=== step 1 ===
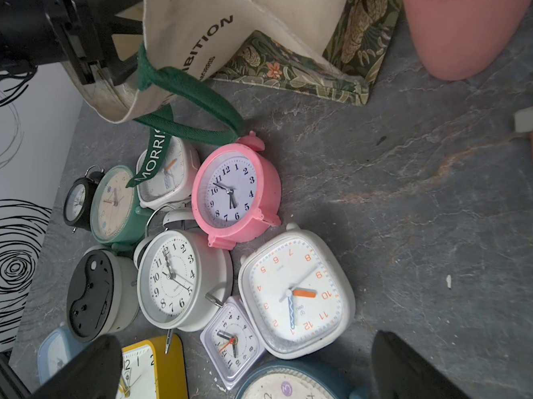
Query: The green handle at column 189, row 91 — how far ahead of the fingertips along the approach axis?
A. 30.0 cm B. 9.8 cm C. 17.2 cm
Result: C
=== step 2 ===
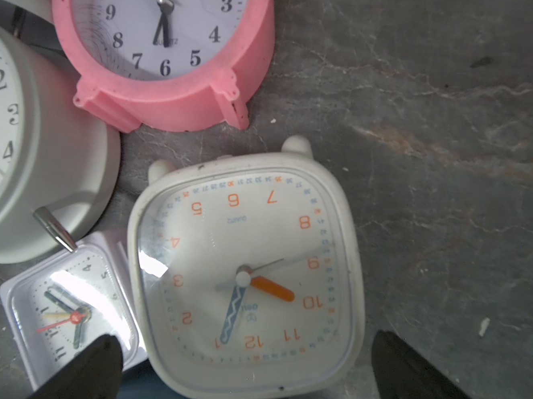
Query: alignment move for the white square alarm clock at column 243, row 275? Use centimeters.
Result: 0.2 cm left, then 1.0 cm up.
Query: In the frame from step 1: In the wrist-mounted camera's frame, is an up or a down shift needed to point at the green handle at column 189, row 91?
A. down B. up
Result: B
